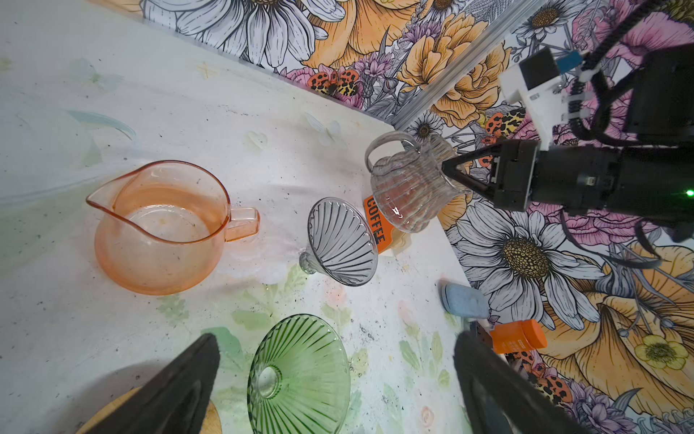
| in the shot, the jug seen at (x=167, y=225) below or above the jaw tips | above |
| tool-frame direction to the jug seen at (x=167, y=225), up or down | down |
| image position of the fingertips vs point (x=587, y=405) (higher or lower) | higher |
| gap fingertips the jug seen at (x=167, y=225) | 25.1 cm |
